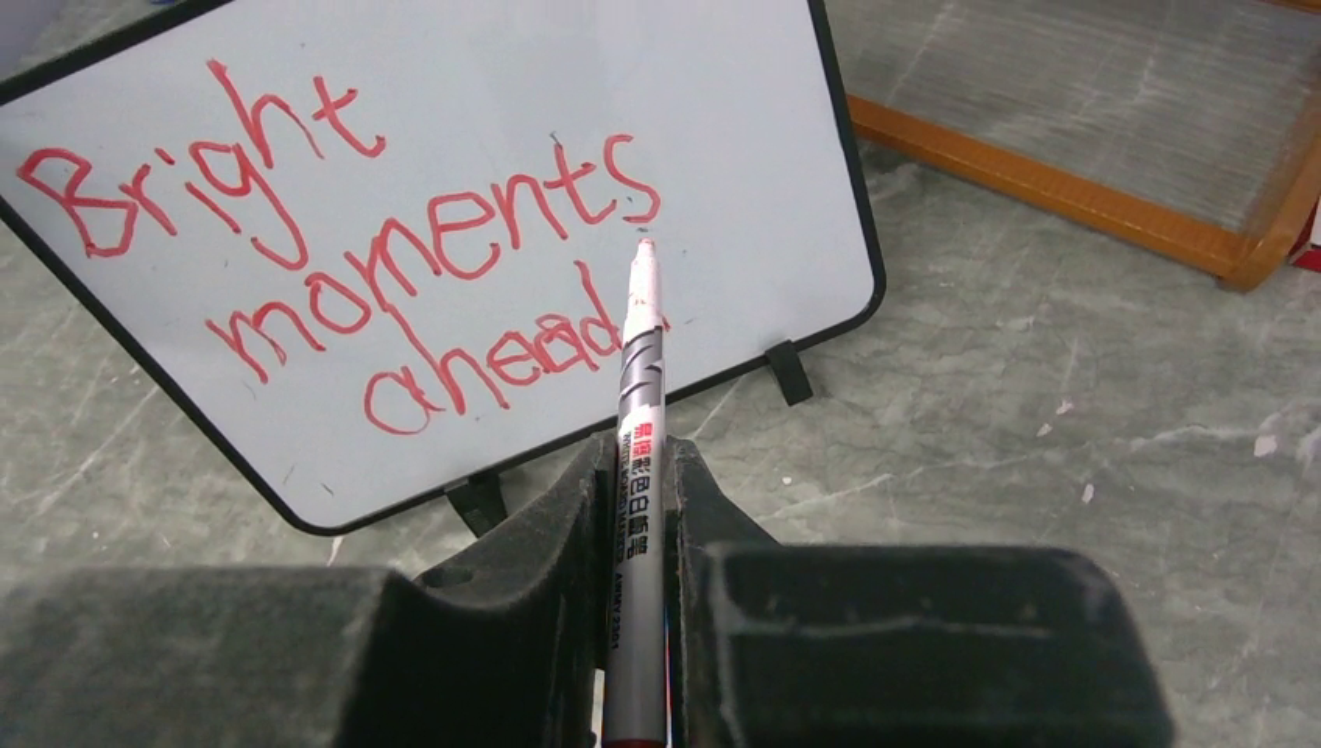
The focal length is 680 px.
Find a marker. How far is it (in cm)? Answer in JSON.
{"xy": [634, 647], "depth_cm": 10.6}
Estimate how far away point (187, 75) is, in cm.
22.4
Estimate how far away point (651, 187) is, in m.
0.265
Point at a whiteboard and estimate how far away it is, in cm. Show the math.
Location: (337, 198)
Endpoints: (111, 329), (828, 41)
Size in the image = sqrt((828 - 111)^2 + (329 - 41)^2) = 773 px
Physical size ≈ 29.6 cm
Distance from the camera = focal length * physical size / size in the image = 680 * 29.6 / 773 = 26.0 cm
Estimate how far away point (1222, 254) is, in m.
0.297
